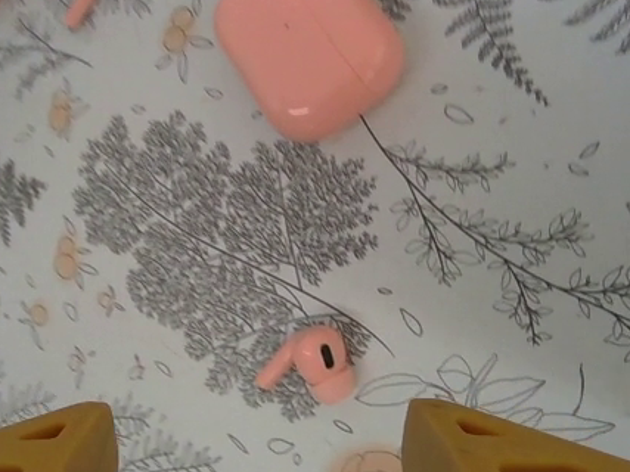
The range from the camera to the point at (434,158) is seventeen centimetres.
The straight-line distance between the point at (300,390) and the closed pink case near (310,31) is eleven centimetres.
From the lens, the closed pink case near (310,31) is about sixteen centimetres away.
